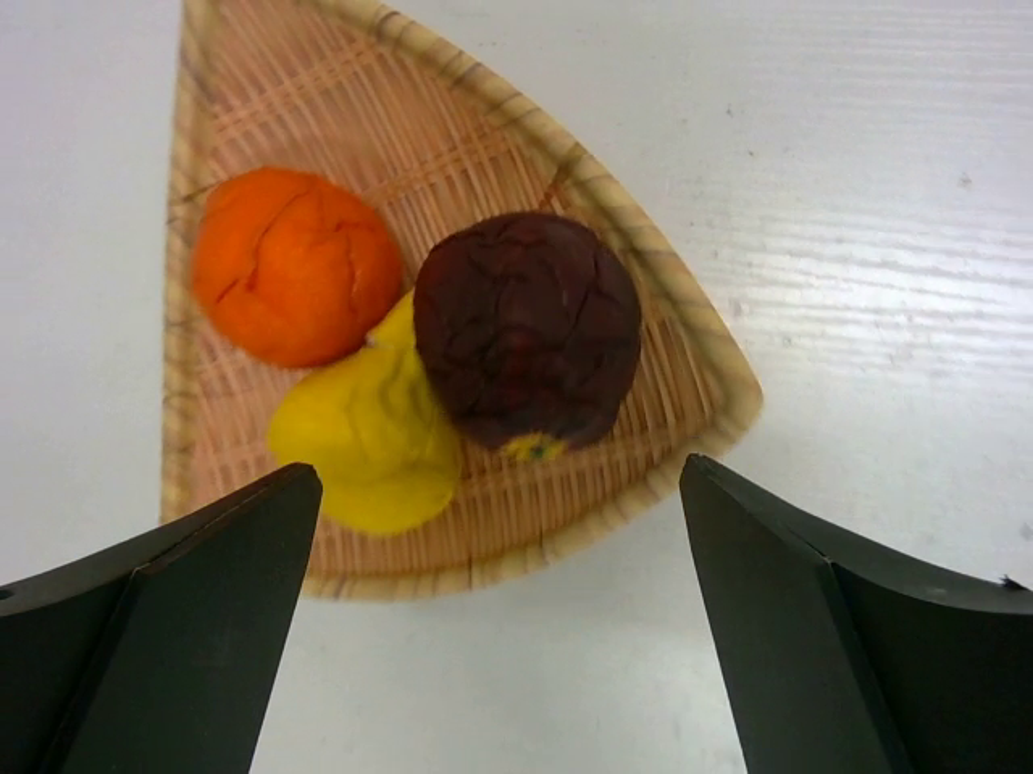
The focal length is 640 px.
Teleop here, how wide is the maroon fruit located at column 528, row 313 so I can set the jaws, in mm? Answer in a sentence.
To grasp the maroon fruit located at column 528, row 313, the gripper must open about 64 mm.
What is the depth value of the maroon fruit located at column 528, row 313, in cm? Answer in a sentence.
In this image, the depth of the maroon fruit located at column 528, row 313 is roughly 16.6 cm.
